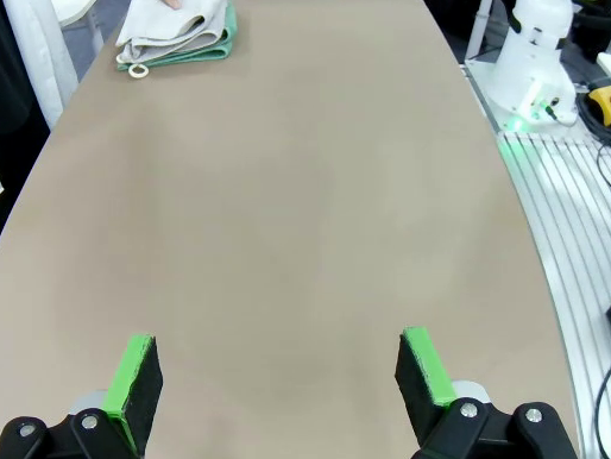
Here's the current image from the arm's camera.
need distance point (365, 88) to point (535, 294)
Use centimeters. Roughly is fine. I get 35cm.
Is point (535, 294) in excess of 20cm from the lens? Yes.
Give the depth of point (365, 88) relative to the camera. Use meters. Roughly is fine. It's roughly 0.58m from the lens.
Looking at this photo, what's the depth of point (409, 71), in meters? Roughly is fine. Around 0.61m.
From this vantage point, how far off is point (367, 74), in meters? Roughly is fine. About 0.60m from the camera.
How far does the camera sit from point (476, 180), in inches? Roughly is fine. I'd say 19in.
